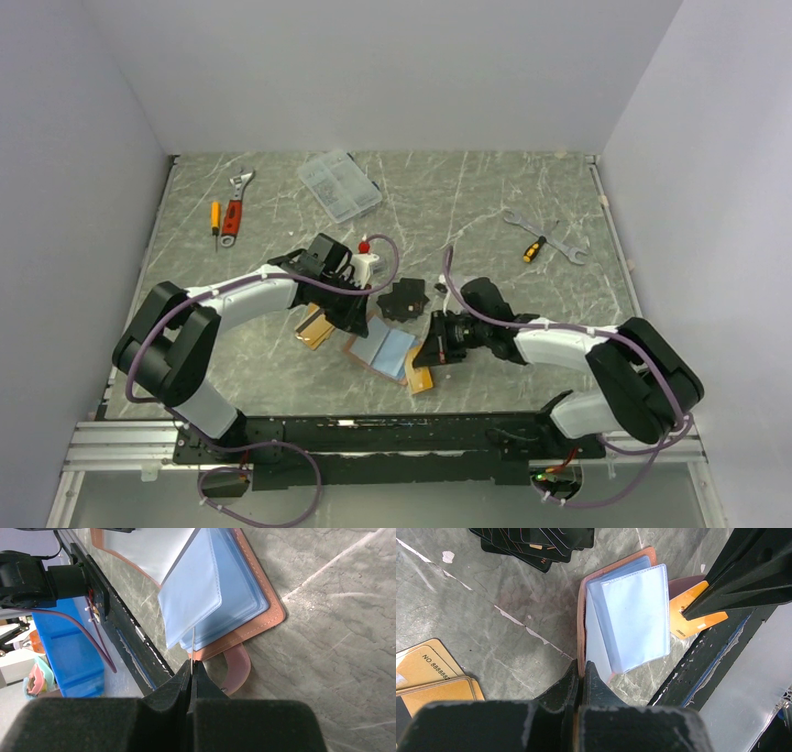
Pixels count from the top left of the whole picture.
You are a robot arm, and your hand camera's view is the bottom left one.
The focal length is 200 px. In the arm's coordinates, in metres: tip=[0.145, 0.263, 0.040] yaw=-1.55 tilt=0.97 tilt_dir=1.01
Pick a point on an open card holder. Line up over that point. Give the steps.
Open card holder: pixel (269, 607)
Where the gripper would land: (215, 655)
Error right in the image ≈ 0.039 m
Error up in the image ≈ 0.046 m
Image right, in the arm's axes = (cos(yaw), sin(yaw)) = (cos(-1.55), sin(-1.55)) = (0.021, -1.000)
Image up, in the arm's axes = (-sin(yaw), cos(yaw)) = (1.000, 0.021)
Move = error right × image right + error up × image up = 0.039 × (0.021, -1.000) + 0.046 × (1.000, 0.021) = (0.047, -0.038) m
Target = tip + move = (0.145, 0.263) + (0.047, -0.038) = (0.192, 0.225) m
Length of the move = √(0.047² + (-0.038)²) = 0.060 m
Lined up to begin with (within 0.02 m)? 0.060 ≥ 0.02, so no
